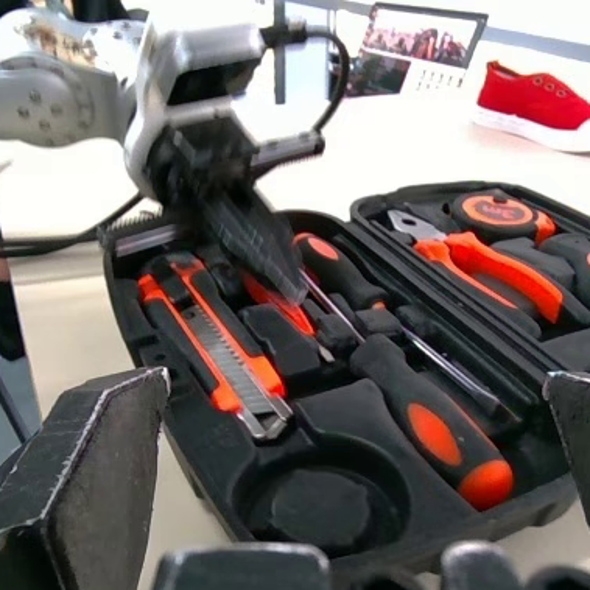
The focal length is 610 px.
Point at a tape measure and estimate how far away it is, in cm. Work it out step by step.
Location: (497, 217)
Edge pixels: (455, 217), (550, 217)
Apparent size = 550 - 455 = 95 px
Real size: about 6.2 cm
Distance = focal length * real size / apparent size = 610 * 6.2 / 95 = 39.8 cm
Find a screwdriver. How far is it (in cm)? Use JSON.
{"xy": [458, 450], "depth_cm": 22.2}
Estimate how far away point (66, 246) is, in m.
0.405
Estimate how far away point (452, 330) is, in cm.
28.0
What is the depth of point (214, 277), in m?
0.300
